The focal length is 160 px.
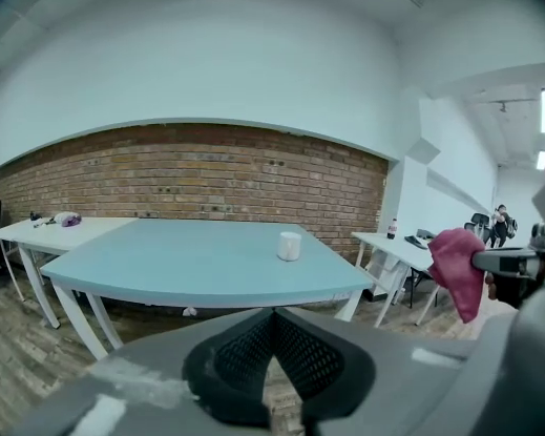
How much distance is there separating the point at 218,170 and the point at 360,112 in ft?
3.71

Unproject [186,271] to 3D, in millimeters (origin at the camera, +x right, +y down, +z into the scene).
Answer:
(-257, 159, 420)

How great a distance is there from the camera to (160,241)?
0.61 meters

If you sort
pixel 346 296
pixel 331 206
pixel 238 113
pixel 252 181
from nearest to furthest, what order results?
1. pixel 346 296
2. pixel 238 113
3. pixel 252 181
4. pixel 331 206

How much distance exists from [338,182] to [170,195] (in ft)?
4.15

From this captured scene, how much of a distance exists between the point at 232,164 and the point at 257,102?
1.413 feet

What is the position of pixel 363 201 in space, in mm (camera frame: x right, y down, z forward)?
(810, -156, 1305)

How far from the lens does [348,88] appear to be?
3.111ft

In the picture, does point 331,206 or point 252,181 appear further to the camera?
point 331,206

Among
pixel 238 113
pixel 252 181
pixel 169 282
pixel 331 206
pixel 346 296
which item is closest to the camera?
pixel 169 282

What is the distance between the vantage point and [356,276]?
48.2 cm

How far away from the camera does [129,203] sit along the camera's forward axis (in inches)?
36.03

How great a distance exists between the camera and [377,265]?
4.108ft

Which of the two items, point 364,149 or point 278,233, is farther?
point 364,149

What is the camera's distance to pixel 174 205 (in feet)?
3.27

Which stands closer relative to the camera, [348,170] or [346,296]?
[346,296]

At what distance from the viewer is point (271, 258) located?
0.57m

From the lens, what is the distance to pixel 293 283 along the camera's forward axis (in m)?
0.43

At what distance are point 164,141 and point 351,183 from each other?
1.45 meters

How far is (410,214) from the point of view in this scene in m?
1.21

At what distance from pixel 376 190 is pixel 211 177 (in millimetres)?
1395

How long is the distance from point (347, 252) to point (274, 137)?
45.68 inches

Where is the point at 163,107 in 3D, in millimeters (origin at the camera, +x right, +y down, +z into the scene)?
(-664, -695, 754)
